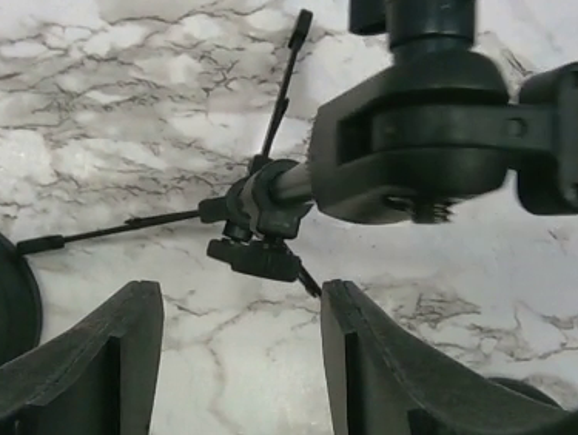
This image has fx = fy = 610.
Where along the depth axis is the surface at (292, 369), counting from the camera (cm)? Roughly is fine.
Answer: 34 centimeters
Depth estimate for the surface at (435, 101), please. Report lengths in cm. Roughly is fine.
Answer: 8 centimeters
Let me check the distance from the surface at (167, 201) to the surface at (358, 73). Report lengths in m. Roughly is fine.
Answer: 0.13 meters
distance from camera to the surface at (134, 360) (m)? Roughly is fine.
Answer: 0.12 meters
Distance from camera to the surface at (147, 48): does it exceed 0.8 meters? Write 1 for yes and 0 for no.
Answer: 0
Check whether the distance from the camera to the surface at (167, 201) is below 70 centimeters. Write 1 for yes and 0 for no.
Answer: 1
